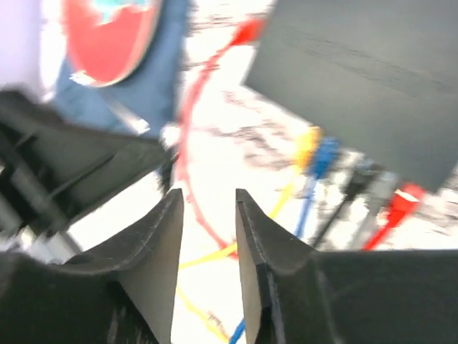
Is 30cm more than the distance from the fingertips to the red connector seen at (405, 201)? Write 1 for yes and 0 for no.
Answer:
1
